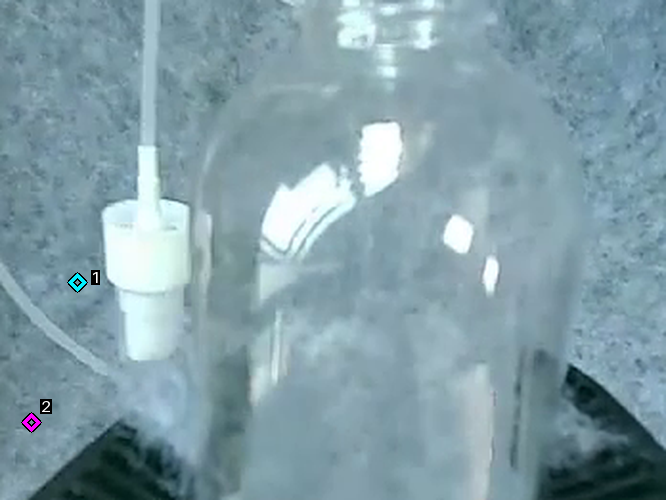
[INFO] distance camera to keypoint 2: 253 mm
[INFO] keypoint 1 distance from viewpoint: 235 mm
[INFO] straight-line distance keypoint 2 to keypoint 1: 49 mm
